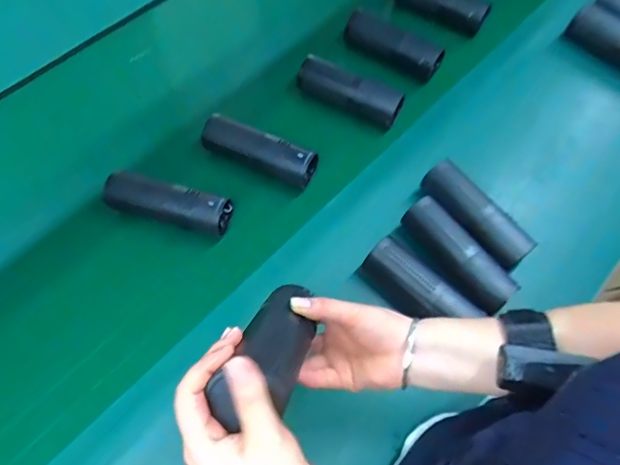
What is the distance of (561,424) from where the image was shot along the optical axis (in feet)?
0.76

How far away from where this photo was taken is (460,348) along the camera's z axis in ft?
1.27

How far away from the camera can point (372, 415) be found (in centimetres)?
54.9

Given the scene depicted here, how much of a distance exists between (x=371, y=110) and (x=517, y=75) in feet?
0.82

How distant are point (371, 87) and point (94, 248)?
1.510ft

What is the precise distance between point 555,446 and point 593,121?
0.73 meters

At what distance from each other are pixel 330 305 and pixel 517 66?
0.57m

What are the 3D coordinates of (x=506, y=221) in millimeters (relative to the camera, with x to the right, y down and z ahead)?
(256, -15, 617)

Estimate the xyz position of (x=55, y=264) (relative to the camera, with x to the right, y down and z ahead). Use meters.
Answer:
(-0.347, 0.044, 0.644)

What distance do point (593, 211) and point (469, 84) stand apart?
0.46 metres

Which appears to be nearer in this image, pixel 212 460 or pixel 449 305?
pixel 212 460

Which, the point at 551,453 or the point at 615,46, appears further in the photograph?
the point at 615,46

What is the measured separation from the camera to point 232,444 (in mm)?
294

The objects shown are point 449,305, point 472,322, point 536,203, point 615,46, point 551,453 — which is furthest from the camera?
point 536,203

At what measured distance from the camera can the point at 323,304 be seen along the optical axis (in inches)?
15.63

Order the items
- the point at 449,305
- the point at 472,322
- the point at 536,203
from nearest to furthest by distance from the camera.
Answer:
the point at 472,322 < the point at 449,305 < the point at 536,203

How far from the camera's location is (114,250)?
2.202 feet

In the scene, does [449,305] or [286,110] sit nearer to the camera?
[449,305]

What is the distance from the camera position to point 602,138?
0.83m

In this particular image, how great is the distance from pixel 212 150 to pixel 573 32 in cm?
74.5

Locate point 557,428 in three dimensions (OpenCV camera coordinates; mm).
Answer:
(121, 96, 232)

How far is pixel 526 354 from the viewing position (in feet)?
1.12

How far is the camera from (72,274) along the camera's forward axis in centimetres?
64.8
